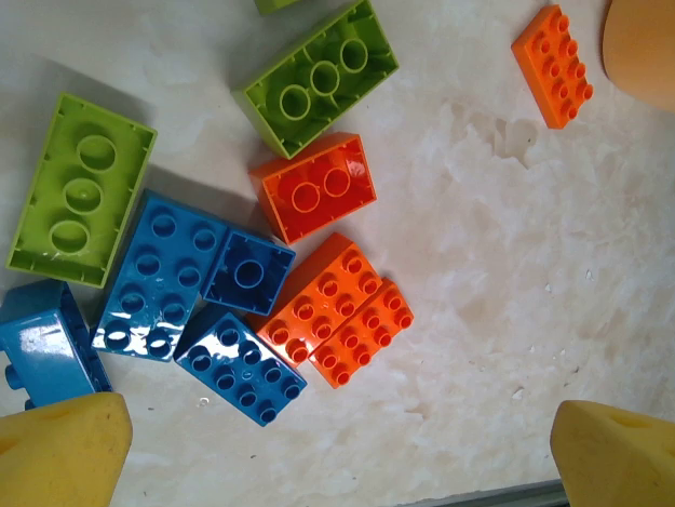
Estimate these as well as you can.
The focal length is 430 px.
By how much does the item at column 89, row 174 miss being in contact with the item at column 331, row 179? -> About 39 millimetres
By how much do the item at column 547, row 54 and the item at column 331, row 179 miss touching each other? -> About 117 millimetres
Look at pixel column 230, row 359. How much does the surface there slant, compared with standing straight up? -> About 89°
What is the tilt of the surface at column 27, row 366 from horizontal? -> About 2°
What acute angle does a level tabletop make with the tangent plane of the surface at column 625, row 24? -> About 79°
